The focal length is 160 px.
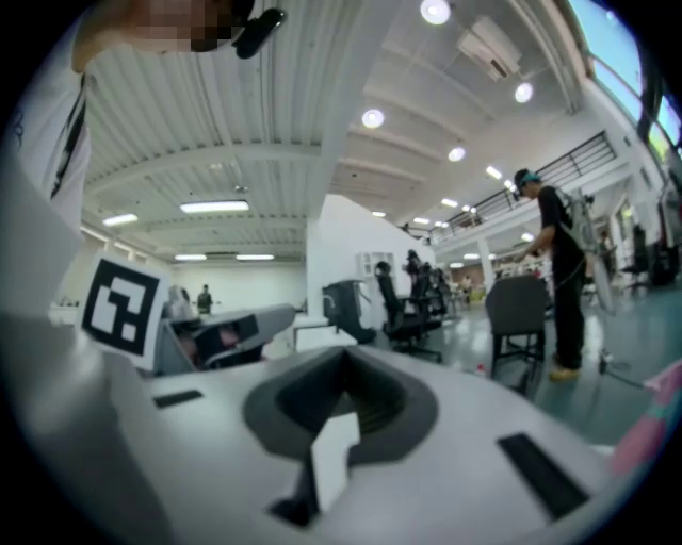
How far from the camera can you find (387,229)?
15.522 ft

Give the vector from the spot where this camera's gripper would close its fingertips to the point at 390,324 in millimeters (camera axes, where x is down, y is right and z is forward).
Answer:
(542, 472, 1468)

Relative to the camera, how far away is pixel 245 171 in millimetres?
1869

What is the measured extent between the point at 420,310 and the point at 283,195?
289.1 centimetres

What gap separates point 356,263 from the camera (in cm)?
397.9

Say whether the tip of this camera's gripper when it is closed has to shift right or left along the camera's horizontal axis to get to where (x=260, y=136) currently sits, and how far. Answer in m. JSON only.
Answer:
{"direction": "left", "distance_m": 0.962}

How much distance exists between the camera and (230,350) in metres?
0.11

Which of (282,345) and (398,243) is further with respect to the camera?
(398,243)

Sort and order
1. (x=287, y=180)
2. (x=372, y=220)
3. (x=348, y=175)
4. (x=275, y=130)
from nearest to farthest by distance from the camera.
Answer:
(x=275, y=130) → (x=287, y=180) → (x=372, y=220) → (x=348, y=175)

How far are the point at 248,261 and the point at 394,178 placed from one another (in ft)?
23.32

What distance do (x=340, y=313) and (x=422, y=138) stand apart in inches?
263.61

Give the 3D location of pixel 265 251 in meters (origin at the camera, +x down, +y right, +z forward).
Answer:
(-0.495, -2.583, 4.837)

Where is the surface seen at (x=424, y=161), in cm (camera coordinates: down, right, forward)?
(-460.9, 342.6, 579.5)

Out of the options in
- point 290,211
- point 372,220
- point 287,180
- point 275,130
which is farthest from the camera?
point 372,220

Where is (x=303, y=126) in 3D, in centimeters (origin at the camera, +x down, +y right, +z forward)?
(-153.6, -46.4, 137.4)

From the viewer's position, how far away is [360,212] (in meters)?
4.51

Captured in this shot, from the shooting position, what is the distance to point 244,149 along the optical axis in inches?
55.81

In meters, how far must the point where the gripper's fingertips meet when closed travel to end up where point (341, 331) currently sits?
1.44

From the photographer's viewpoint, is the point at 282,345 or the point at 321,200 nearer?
the point at 321,200

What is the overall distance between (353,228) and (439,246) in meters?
4.62

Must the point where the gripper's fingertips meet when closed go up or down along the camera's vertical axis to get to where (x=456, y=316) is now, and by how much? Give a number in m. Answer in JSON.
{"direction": "down", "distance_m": 1.306}

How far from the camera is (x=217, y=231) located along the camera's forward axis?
11.328ft

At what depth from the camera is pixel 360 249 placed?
162.70 inches

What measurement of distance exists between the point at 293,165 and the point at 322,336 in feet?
7.15

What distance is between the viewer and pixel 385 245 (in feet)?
14.73

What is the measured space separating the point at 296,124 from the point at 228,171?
48.89 inches
